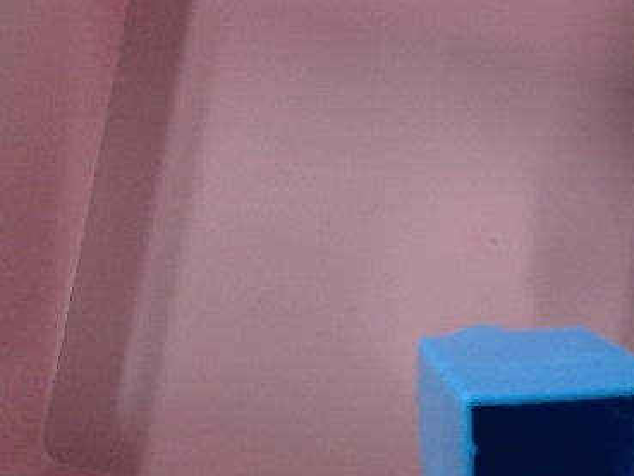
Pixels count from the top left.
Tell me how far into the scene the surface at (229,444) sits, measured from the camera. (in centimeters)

approximately 30.0 centimeters

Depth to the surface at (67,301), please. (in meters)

approximately 0.299 meters

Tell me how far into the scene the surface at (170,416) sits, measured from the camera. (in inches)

approximately 11.8 inches

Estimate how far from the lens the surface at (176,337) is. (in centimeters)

approximately 30.1 centimeters

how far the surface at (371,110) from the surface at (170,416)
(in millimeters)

approximately 138 millimeters

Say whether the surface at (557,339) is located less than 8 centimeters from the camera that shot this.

no

